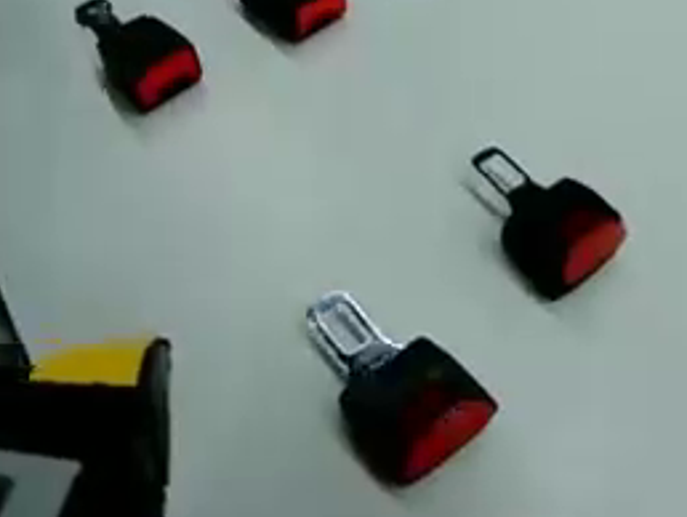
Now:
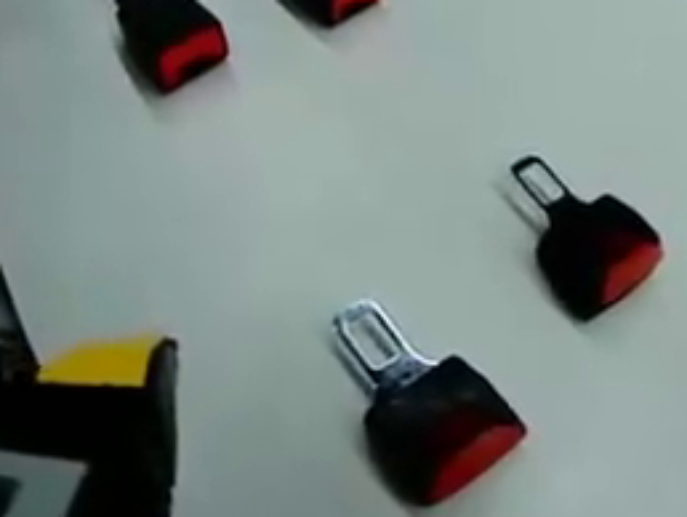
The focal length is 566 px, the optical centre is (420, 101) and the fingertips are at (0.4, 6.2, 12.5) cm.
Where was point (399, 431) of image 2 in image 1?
[373, 413]
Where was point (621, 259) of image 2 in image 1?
[583, 239]
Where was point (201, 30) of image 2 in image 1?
[175, 53]
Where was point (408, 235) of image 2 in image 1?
[376, 230]
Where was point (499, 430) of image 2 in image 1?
[469, 406]
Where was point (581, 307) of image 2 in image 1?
[548, 288]
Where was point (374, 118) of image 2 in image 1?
[340, 125]
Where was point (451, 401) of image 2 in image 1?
[420, 380]
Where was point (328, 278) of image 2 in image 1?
[303, 274]
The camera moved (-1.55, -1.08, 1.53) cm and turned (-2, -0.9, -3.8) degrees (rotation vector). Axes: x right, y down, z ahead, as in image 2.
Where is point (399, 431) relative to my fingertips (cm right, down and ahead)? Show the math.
Match in image 1: (373, 413)
Lens distortion: too large to triangulate
Depth ≈ 18.0 cm
Right of the camera ≈ -0.8 cm
Down from the camera ≈ 12.0 cm
Offset = (right, down, depth) − fingertips = (-0.8, 12.0, 18.0) − (0.4, 6.2, 12.5) = (-1.2, 5.8, 5.5) cm
Is that point where the fingertips would close? no
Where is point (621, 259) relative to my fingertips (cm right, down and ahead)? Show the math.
Match in image 1: (583, 239)
Lens distortion: too large to triangulate
Depth ≈ 23.5 cm
Right of the camera ≈ 9.0 cm
Down from the camera ≈ 7.1 cm
Offset = (right, down, depth) − fingertips = (9.0, 7.1, 23.5) − (0.4, 6.2, 12.5) = (8.6, 0.9, 11.0) cm
Is that point where the fingertips would close? no
